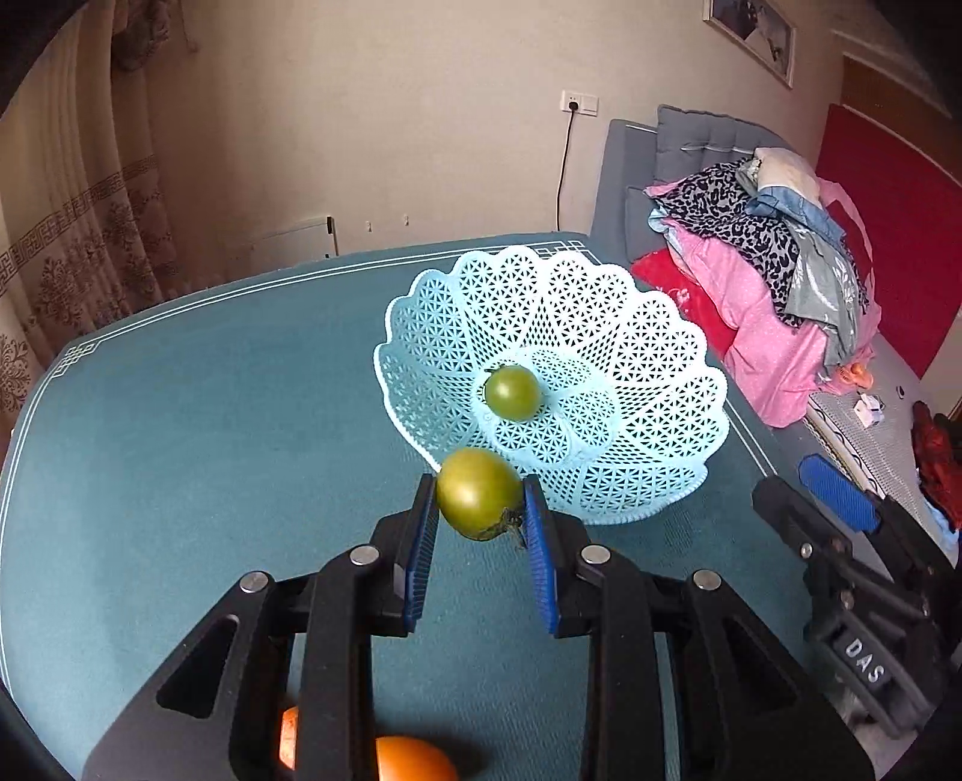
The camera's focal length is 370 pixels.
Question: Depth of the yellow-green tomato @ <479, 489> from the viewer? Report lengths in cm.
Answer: Estimated at 10.7 centimetres.

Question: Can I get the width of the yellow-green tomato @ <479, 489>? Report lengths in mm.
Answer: Around 25 millimetres across.

